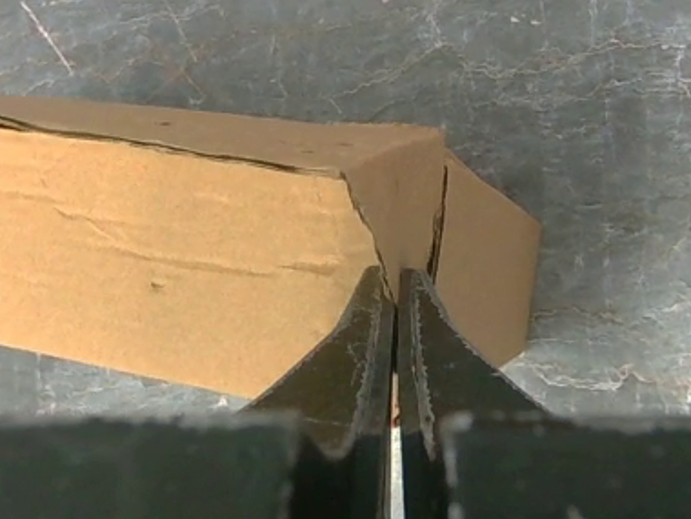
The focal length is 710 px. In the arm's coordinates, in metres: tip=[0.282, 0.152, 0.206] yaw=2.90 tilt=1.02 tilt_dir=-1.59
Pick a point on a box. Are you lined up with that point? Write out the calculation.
Box: pixel (162, 243)
Where the gripper would land if it went straight down: (536, 277)
Error right in the picture ~ -0.066 m
Error up in the picture ~ 0.010 m
Picture right, in the arm's axes = (cos(yaw), sin(yaw)) = (cos(2.90), sin(2.90)) = (-0.971, 0.239)
Picture up, in the arm's axes = (-sin(yaw), cos(yaw)) = (-0.239, -0.971)
Move = error right * picture right + error up * picture up = -0.066 * (-0.971, 0.239) + 0.010 * (-0.239, -0.971) = (0.062, -0.025) m
Goal = tip + move = (0.282, 0.152) + (0.062, -0.025) = (0.344, 0.127) m
Length of the move = sqrt(0.062**2 + (-0.025)**2) = 0.067 m
Lined up (within 0.02 m)? 0.067 >= 0.02, so no
